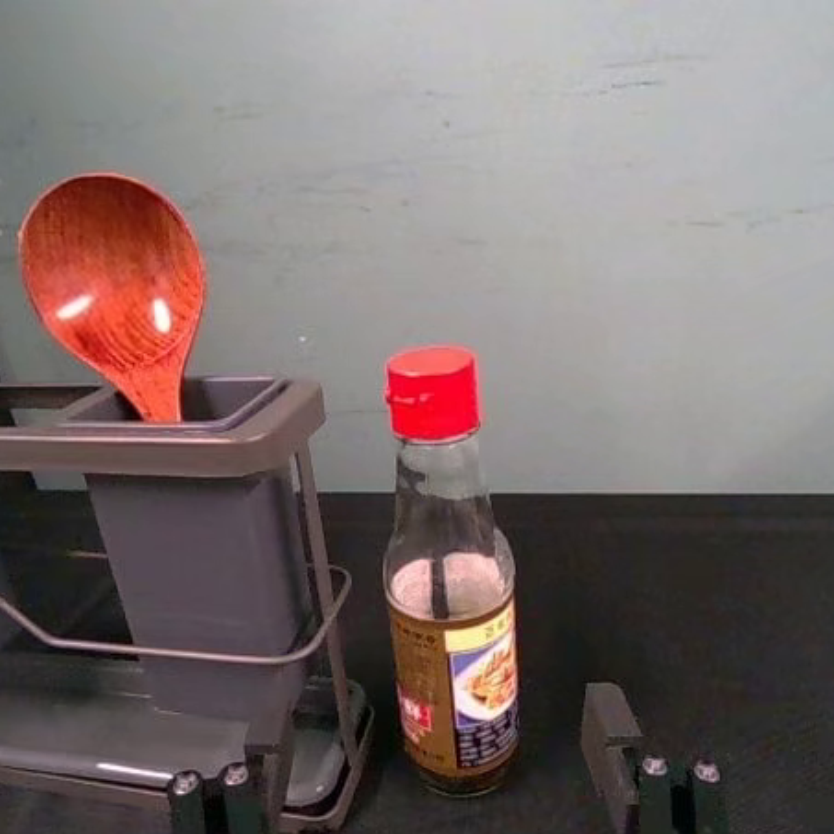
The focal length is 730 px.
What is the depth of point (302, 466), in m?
0.240
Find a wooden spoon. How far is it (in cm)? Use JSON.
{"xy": [116, 277], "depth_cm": 25.9}
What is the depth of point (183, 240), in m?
0.257
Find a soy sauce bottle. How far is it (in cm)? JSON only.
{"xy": [455, 687], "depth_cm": 26.0}
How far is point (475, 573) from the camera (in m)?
0.250
